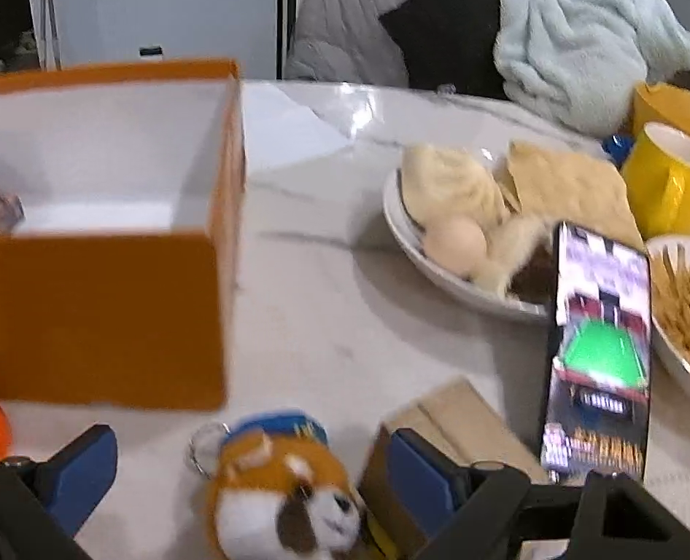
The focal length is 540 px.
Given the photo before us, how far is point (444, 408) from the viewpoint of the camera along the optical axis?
7.92 inches

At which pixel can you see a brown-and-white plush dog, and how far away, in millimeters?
(286, 507), 184 millimeters

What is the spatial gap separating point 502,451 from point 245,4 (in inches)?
75.06

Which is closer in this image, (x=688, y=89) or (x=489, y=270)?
(x=489, y=270)

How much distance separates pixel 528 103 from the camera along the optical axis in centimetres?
64.7

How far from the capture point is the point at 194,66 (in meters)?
0.36

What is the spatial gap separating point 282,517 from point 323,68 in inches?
35.92

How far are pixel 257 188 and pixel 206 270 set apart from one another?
24.2 centimetres

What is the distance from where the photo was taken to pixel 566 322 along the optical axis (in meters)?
0.29

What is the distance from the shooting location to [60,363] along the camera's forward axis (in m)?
0.24

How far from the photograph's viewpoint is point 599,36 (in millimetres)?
596

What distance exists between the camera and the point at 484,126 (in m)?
0.59

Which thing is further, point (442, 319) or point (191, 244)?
point (442, 319)

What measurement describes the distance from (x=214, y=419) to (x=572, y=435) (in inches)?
7.45

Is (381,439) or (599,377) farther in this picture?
(599,377)

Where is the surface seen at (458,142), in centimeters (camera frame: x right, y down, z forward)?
(12.0, -14.1, 54.6)

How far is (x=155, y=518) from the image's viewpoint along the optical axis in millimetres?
229

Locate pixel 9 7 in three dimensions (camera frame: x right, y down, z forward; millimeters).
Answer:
(-2018, -1771, 2646)
